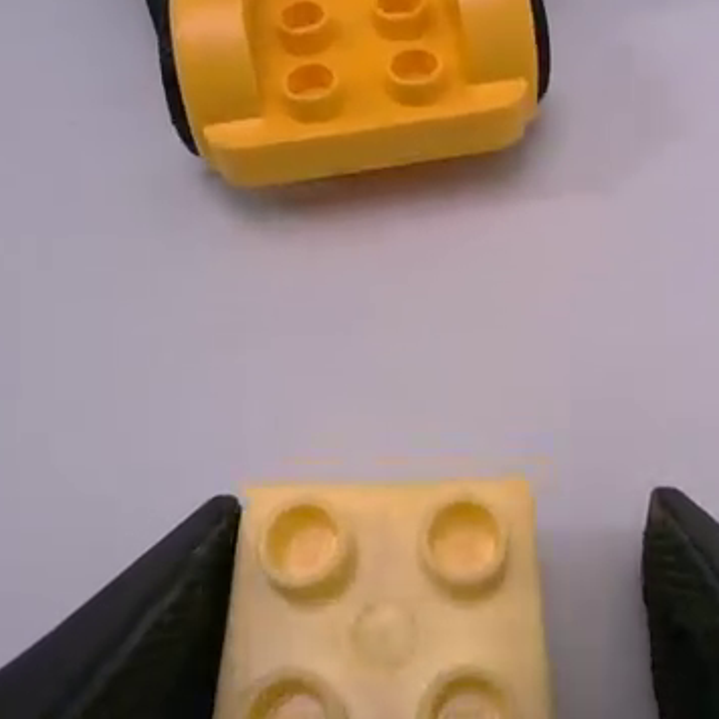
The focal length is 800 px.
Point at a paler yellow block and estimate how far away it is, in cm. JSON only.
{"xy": [384, 602], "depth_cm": 7.8}
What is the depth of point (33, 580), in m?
0.10
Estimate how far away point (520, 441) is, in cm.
11.1
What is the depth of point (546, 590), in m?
0.10
